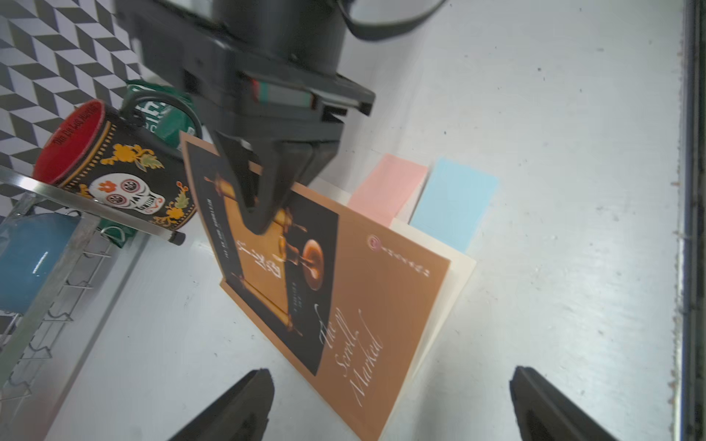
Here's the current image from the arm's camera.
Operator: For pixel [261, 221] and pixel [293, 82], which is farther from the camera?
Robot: pixel [261, 221]
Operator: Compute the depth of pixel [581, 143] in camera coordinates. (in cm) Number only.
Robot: 19.3
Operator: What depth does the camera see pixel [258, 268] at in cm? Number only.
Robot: 20.7
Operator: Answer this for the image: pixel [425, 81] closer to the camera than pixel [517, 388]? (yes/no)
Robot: No.
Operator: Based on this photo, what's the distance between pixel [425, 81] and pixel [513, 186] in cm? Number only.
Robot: 14.3
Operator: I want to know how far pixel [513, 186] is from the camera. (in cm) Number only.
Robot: 20.0
